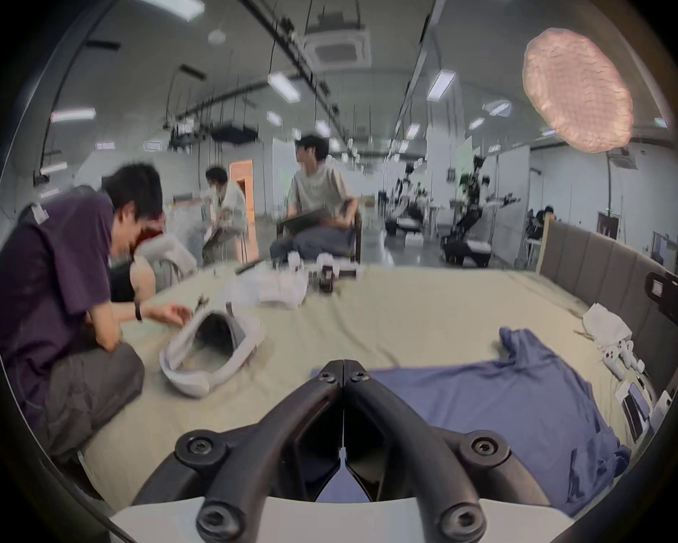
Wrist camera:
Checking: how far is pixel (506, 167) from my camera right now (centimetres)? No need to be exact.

From the lens, pixel (506, 167) is about 220 cm away.

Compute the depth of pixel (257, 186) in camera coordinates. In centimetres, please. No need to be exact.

In camera coordinates, pixel (257, 186) has a depth of 646 cm.

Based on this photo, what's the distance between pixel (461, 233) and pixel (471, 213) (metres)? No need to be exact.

Pixel (461, 233) and pixel (471, 213) are 0.32 m apart.

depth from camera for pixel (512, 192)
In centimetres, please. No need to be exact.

The distance between the lens and pixel (512, 192) is 213 cm.

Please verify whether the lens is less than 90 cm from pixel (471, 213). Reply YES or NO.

NO

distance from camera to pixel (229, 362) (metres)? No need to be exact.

Measured from the camera, pixel (229, 362) is 0.33 m away.

